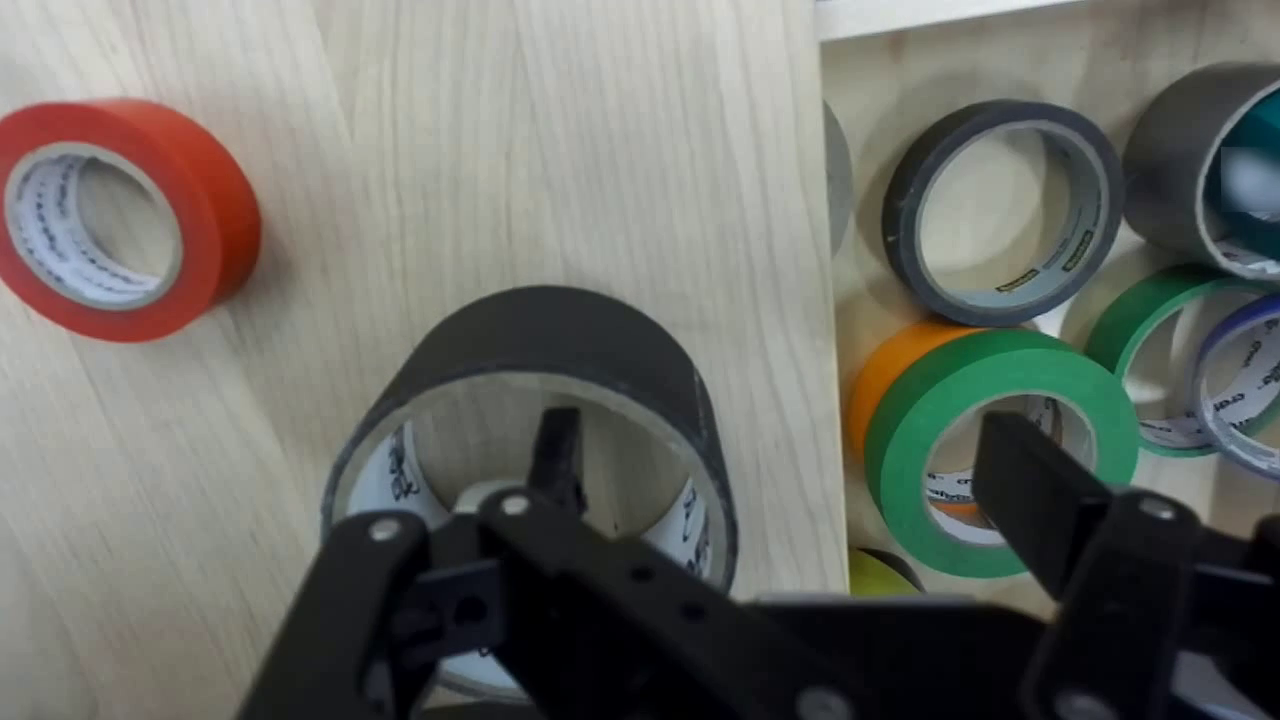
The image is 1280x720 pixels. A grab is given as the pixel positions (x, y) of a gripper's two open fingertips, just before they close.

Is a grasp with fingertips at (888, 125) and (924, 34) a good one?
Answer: No

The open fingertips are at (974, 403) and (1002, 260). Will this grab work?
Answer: Yes

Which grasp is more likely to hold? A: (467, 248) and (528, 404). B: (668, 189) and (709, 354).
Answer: A

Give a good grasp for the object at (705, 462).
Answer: [[345, 424], [725, 376]]

